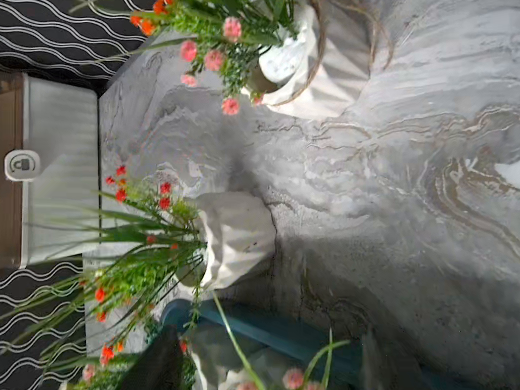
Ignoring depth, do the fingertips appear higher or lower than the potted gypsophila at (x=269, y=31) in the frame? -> lower
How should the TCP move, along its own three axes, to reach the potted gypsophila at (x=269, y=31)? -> 0.5cm to the left, 5.8cm up and 17.4cm forward
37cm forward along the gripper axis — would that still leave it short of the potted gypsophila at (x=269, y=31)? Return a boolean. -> false
